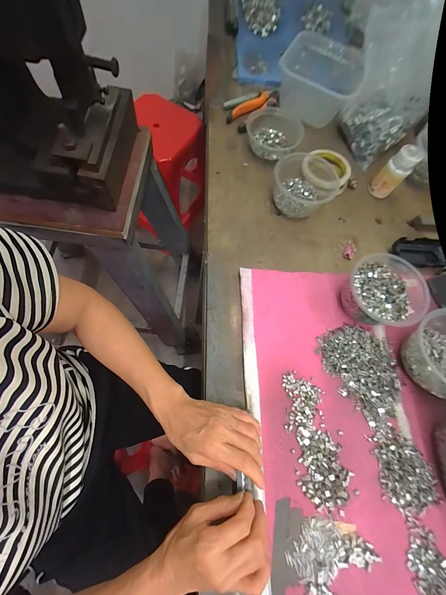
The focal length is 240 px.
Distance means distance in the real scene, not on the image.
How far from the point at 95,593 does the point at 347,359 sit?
1.422ft

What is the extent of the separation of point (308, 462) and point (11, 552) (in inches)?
13.21

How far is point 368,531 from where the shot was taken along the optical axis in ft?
0.978

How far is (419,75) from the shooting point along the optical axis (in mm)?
526

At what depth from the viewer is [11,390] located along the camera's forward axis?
0.627ft

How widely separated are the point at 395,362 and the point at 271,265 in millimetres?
248

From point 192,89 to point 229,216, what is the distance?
123.8cm

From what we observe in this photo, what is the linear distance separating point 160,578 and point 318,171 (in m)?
0.700

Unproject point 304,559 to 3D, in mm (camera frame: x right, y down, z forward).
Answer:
(99, 325, 274)

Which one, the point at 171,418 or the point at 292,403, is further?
the point at 292,403

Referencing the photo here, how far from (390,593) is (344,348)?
0.300 m

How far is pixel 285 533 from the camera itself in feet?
0.931

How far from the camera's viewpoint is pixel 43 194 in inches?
17.97

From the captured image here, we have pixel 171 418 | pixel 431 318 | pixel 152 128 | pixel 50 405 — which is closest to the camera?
pixel 50 405

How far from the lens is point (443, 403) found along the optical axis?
1.220ft

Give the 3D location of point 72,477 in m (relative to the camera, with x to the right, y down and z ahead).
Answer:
(-0.210, 0.252, 0.295)

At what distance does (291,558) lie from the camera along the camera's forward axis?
27.3cm

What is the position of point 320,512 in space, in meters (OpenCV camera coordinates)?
(0.125, 0.281, 0.296)

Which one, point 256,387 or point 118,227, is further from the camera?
point 118,227

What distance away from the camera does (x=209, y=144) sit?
0.545m

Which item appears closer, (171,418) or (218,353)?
(171,418)

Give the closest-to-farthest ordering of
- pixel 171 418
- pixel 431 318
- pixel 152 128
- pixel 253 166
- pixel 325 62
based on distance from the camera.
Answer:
pixel 171 418, pixel 431 318, pixel 253 166, pixel 325 62, pixel 152 128

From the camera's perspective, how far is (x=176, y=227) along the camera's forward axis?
3.175 ft
